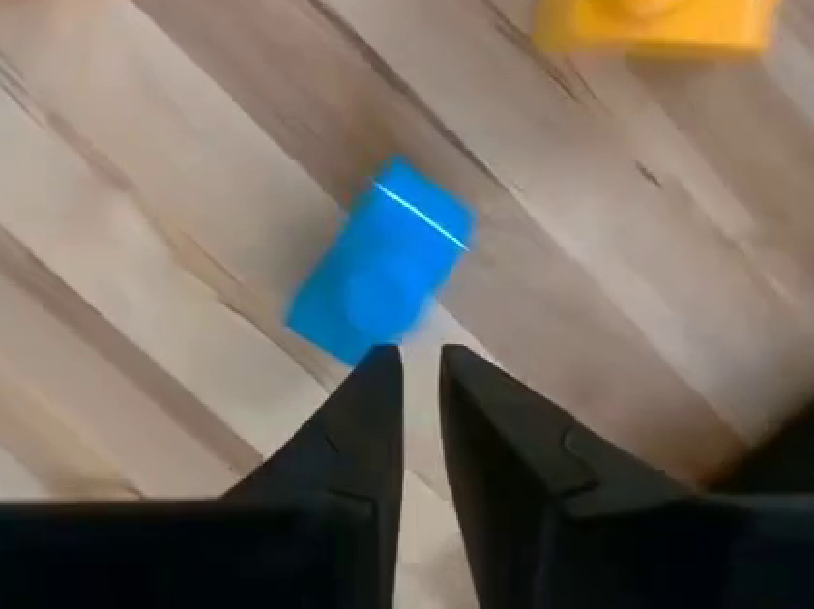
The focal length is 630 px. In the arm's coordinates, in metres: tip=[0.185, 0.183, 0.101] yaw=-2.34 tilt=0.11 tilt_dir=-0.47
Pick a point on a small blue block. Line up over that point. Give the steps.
Small blue block: at (379, 277)
Spot straight below the gripper: (413, 265)
Offset right in the picture ~ -0.009 m
Offset up in the picture ~ -0.003 m
Picture right, in the arm's axes = (cos(yaw), sin(yaw)) = (cos(-2.34), sin(-2.34)) = (-0.696, -0.718)
Picture up, in the arm's axes = (-sin(yaw), cos(yaw)) = (0.718, -0.696)
Move = offset right * picture right + offset up * picture up = -0.009 * (-0.696, -0.718) + (-0.003) * (0.718, -0.696) = (0.004, 0.009) m
New position = tip + move = (0.185, 0.183) + (0.004, 0.009) = (0.189, 0.192) m
Length of the move = sqrt(0.004**2 + 0.009**2) = 0.010 m
Already lined up (within 0.02 m)? 0.010 < 0.02, so yes
